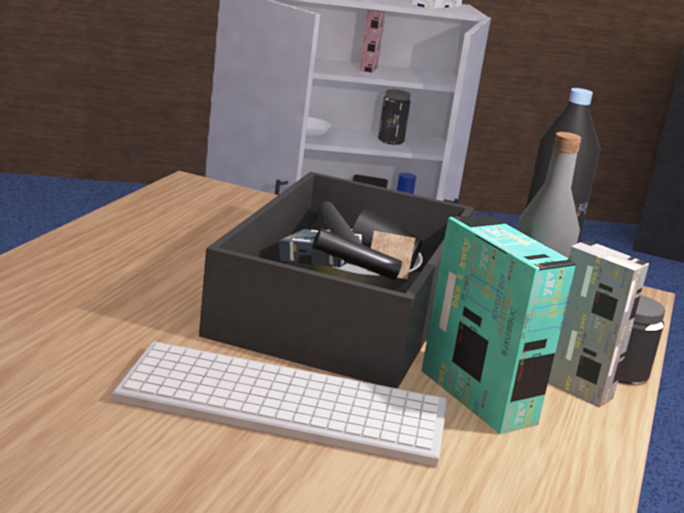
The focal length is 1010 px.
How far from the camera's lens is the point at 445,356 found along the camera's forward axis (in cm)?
121.5

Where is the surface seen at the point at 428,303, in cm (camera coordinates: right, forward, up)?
(11.1, 129.0, -6.0)

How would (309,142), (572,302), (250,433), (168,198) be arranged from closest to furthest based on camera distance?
(250,433) < (572,302) < (168,198) < (309,142)

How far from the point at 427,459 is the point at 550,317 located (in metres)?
0.207

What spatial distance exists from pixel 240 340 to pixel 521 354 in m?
0.353

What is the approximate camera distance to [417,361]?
50.57 inches

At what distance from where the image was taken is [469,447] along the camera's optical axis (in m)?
1.110

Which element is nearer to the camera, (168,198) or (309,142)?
(168,198)

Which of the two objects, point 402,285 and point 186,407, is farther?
point 402,285

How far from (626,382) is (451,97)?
160.7cm

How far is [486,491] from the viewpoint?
3.399 feet

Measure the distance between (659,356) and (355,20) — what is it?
1569mm

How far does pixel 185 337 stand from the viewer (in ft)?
4.145

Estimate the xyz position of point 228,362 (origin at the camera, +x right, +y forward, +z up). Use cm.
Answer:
(-13.2, 118.3, -12.3)

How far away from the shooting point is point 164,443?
41.00 inches

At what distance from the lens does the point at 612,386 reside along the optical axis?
4.065 ft

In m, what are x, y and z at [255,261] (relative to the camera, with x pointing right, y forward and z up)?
(-0.104, 1.210, -0.006)

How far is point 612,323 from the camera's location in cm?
119.6

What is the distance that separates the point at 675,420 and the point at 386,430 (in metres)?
1.823

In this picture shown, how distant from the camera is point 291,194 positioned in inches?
57.61

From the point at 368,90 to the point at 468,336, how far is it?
5.566ft

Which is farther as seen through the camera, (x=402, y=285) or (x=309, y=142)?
(x=309, y=142)

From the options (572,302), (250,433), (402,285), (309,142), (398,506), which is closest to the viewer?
(398,506)
